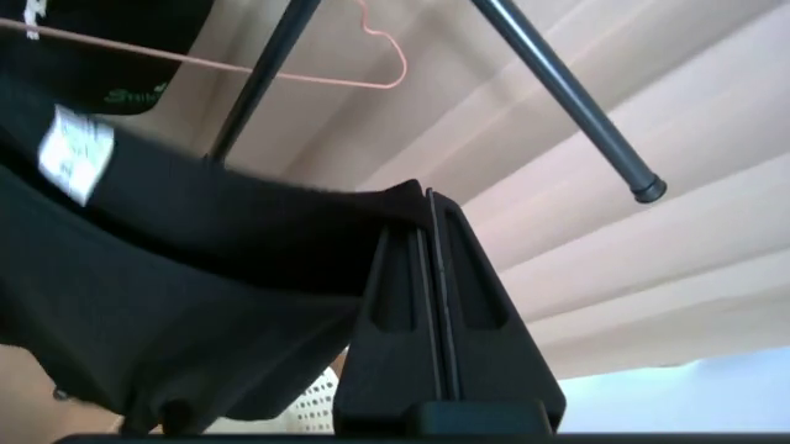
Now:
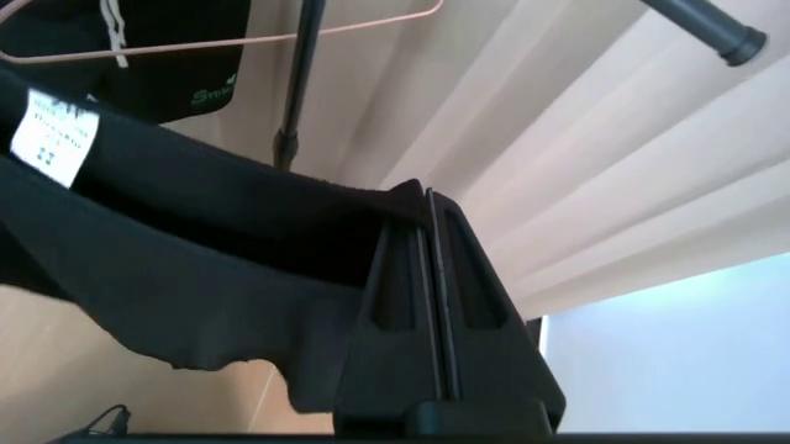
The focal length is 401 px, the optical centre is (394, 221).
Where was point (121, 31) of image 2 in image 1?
[43, 2]
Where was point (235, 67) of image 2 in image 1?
[167, 77]
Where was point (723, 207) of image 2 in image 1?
[599, 319]
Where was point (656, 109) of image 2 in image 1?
[560, 221]
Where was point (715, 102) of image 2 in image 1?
[606, 227]
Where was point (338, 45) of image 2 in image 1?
[288, 87]
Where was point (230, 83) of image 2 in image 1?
[157, 91]
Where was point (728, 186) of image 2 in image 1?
[605, 301]
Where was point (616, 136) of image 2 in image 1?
[524, 237]
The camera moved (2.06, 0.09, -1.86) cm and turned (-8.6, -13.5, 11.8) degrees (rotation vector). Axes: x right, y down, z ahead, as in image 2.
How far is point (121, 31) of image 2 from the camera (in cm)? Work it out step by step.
Match in image 1: (43, 2)
Lens distortion: small
With the camera's turn undone = (43, 2) rotated by (8.6, 13.5, -11.8) degrees = (128, 26)
Shift in x = 128 - 121 = 7 px, too small to triangulate
Depth ≈ 49.8 cm
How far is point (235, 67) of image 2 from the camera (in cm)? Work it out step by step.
Match in image 1: (167, 77)
Lens distortion: small
With the camera's turn undone = (167, 77) rotated by (8.6, 13.5, -11.8) degrees = (242, 64)
Shift in x = 242 - 235 = 7 px, too small to triangulate
Depth ≈ 75.7 cm
